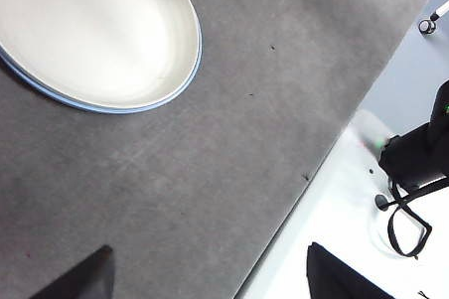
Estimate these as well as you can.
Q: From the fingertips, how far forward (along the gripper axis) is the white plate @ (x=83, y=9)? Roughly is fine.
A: Roughly 0.34 meters.
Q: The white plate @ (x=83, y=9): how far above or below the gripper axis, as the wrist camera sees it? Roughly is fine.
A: Just 0.04 meters up.
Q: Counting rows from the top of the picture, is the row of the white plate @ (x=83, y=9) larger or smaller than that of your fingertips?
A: The row number is smaller for the white plate @ (x=83, y=9).
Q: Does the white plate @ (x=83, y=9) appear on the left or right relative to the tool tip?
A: Looks like left.
